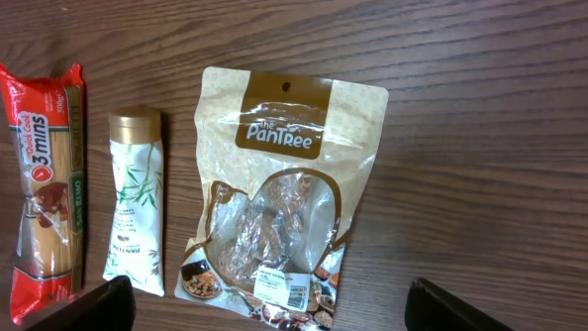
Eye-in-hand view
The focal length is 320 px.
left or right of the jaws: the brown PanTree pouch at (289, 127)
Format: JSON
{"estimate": "right"}
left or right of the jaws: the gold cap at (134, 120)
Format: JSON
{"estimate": "left"}
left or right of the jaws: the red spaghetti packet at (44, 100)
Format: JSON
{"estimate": "left"}
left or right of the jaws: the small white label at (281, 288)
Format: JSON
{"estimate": "right"}
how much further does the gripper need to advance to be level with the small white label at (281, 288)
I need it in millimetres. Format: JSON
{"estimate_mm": 146}
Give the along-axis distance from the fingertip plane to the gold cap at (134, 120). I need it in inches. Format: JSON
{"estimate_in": 8.4}
